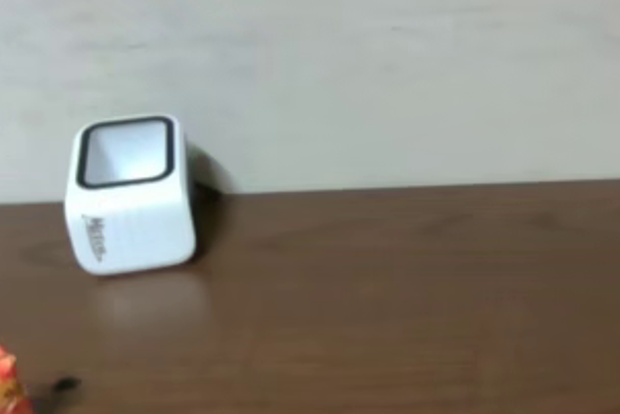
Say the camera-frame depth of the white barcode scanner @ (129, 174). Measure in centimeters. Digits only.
49.9

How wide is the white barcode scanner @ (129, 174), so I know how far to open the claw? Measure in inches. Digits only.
3.4

